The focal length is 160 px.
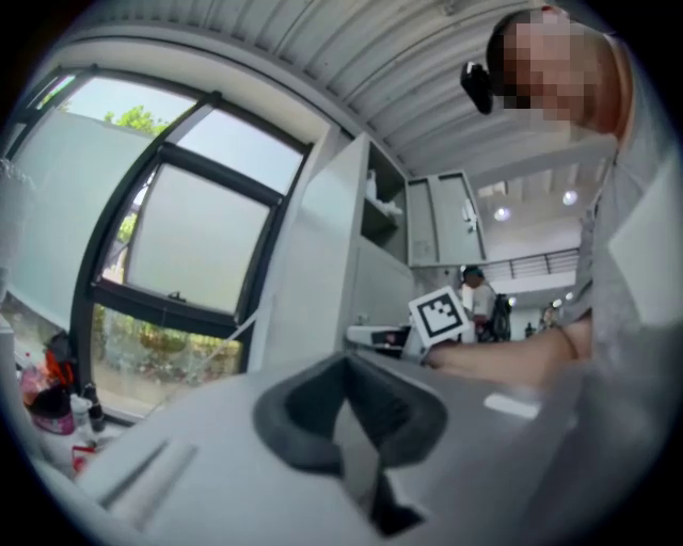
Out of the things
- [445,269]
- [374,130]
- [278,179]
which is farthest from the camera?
[374,130]

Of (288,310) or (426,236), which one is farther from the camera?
(426,236)

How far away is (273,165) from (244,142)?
0.960ft

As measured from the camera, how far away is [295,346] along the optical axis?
0.375 meters

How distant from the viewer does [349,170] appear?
450 mm

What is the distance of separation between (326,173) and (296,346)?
2.139ft

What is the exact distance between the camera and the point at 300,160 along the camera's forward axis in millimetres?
1115

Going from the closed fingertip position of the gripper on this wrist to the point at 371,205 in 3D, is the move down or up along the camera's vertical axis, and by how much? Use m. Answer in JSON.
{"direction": "up", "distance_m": 0.289}

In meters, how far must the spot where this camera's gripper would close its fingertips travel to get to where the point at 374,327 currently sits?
0.153

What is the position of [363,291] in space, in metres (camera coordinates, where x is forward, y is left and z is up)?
(0.341, -0.044, -0.038)

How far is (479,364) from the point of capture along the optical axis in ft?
0.531

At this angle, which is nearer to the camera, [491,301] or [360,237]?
[360,237]

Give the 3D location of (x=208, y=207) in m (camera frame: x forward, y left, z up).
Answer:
(0.740, 0.782, 0.391)

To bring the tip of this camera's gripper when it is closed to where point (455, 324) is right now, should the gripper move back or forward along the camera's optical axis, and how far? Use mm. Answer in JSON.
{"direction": "forward", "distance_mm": 72}

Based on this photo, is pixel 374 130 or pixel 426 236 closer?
pixel 426 236

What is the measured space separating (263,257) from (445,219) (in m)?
0.899

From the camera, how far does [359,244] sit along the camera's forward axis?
353 mm

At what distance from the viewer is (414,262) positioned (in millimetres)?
513

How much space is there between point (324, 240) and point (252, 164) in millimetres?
1003

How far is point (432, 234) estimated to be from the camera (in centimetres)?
51.1

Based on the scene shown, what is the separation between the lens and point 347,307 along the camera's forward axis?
0.305 metres

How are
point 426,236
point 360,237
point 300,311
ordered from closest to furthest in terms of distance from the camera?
point 360,237 < point 300,311 < point 426,236

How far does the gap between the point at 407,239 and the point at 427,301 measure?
405mm

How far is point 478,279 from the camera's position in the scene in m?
1.355

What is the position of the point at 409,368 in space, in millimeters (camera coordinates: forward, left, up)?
(82, -39, -55)

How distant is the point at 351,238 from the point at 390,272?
0.150 metres

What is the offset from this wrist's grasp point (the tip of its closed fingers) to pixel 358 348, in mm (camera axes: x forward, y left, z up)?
(197, -23, -97)
